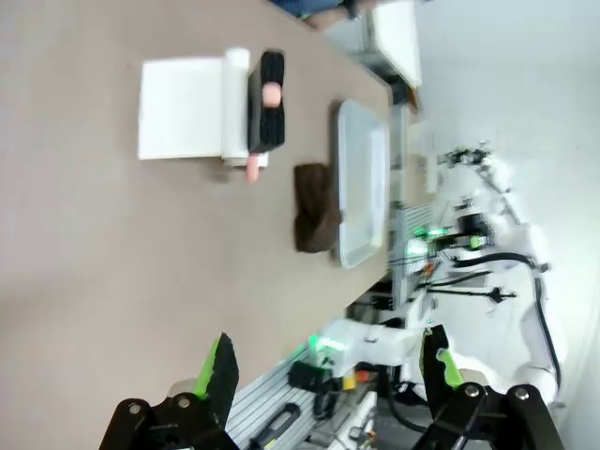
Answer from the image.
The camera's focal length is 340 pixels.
Prompt: Please give distance of the roller @ (265, 101) from the cloth @ (316, 208). Round it.
Response: Approximately 33 centimeters.

Prompt: To grasp the cloth @ (316, 208), what opening width is needed? Round it.
Response: 7 centimeters or so.

Prompt: Estimate how far from the lens the roller @ (265, 101) is. Round it.
Response: That's 26 centimeters.

Prompt: Estimate depth: the cloth @ (316, 208). Round it.
Response: Around 58 centimeters.

